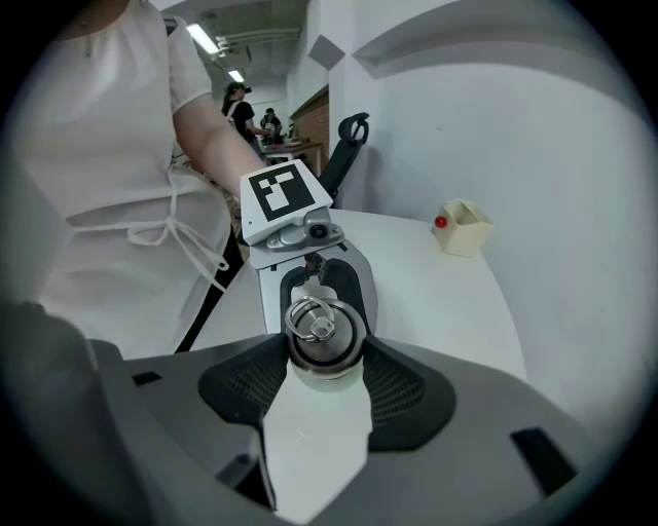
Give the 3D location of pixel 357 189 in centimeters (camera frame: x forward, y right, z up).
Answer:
(128.8, 25.0, 63.0)

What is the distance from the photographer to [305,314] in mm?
102

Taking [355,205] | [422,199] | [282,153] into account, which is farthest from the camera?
[282,153]

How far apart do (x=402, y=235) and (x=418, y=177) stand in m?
0.52

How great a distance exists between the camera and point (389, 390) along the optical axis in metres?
0.06

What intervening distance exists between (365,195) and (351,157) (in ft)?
2.31

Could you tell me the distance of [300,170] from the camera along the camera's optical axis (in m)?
0.14

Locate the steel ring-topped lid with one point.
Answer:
(323, 327)

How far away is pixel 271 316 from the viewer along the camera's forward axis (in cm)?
13.3

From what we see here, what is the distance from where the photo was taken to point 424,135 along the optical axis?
0.55 metres

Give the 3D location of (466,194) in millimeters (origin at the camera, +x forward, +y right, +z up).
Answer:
(461, 535, 259)

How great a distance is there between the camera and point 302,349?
97 millimetres

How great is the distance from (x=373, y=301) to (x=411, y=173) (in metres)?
0.86

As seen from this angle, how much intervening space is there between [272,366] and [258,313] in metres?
0.21

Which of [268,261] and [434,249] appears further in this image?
[434,249]

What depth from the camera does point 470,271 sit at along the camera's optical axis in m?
0.31

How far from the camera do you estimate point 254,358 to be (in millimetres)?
61

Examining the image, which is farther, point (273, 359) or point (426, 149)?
point (426, 149)
